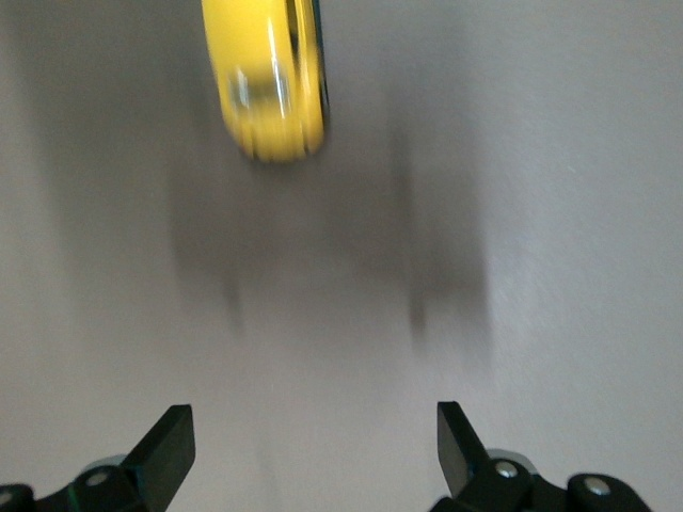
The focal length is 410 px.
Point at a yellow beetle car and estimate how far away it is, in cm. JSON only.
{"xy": [264, 43], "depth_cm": 15.5}
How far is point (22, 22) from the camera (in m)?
0.20
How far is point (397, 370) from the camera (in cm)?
20.1
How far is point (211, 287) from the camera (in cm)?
21.2
